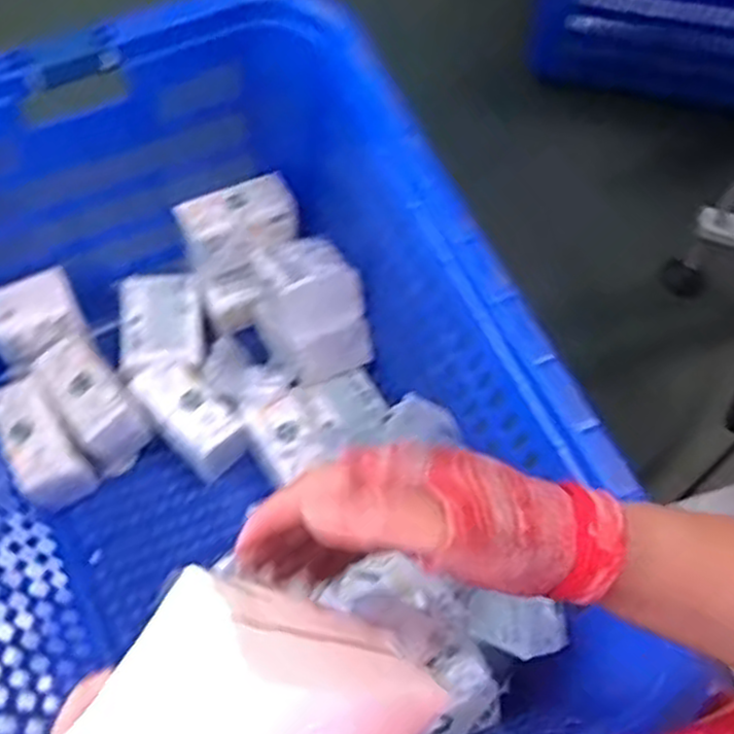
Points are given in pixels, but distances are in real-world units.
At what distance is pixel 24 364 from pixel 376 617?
66.1cm

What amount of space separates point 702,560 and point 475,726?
0.489 m

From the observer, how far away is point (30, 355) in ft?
2.911

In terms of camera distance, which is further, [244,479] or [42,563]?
[244,479]

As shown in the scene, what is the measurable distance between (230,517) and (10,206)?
15.64 inches

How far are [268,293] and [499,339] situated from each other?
1.126 feet

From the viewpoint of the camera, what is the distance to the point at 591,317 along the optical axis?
1716 millimetres

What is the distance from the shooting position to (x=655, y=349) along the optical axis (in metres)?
1.705

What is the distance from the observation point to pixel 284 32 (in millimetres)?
759

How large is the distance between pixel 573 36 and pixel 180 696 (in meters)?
1.703

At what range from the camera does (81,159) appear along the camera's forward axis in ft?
2.752

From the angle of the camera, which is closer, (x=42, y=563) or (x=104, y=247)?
(x=42, y=563)

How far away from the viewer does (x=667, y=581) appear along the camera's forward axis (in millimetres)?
320

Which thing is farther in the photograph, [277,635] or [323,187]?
[323,187]

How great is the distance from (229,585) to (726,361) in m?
1.586

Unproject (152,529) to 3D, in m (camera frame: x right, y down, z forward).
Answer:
(-0.245, 0.186, 0.903)

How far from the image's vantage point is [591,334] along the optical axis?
1741mm

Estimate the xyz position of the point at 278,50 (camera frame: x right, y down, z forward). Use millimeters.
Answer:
(-83, -288, 773)

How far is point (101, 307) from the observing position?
976 mm

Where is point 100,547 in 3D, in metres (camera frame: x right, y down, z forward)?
(-0.302, 0.204, 0.891)

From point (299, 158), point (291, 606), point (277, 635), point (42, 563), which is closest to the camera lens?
point (277, 635)

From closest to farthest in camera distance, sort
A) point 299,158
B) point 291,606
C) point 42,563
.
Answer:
1. point 291,606
2. point 42,563
3. point 299,158

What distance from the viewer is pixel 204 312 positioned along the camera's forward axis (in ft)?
3.229
